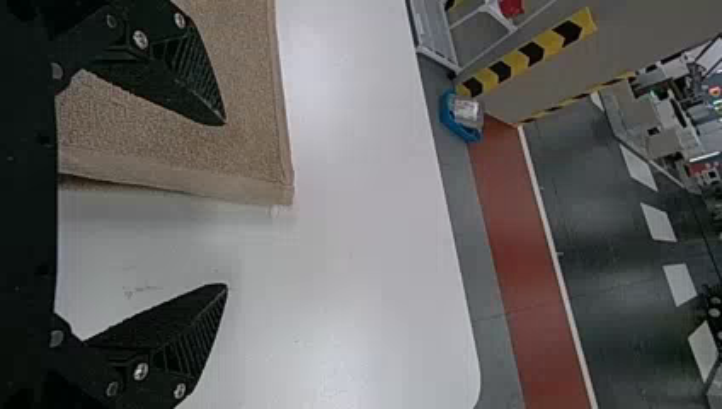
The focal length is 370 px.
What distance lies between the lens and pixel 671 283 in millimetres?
5237

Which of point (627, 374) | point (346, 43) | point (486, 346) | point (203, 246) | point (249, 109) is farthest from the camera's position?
point (627, 374)

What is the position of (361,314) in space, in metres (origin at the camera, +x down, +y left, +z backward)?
(0.094, 0.004, -0.313)

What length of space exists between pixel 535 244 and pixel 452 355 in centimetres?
245.5

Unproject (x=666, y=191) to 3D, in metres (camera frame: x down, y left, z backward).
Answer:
(-0.229, -6.118, -7.466)

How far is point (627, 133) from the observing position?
5.764m

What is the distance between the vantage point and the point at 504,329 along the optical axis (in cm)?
198.6

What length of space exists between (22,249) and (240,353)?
0.162m

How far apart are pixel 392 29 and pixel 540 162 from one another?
2978 millimetres

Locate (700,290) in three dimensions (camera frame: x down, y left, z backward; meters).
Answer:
(1.603, -6.115, -6.713)

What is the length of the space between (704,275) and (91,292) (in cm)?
1020.2

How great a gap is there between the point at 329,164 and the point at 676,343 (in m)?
5.863

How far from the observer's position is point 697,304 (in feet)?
19.928

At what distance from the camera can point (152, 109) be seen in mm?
230

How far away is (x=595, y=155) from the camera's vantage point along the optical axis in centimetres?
446.8

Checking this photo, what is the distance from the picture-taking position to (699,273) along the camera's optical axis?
717.1 centimetres

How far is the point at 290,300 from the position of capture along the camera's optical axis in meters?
0.271

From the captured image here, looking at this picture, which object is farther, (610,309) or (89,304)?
(610,309)

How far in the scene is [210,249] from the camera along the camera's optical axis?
0.243 metres

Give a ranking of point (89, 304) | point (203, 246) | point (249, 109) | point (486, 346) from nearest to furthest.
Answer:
point (89, 304)
point (203, 246)
point (249, 109)
point (486, 346)

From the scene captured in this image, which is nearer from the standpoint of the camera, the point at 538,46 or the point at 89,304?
the point at 89,304

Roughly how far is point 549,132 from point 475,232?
6.585 ft

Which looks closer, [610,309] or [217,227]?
[217,227]
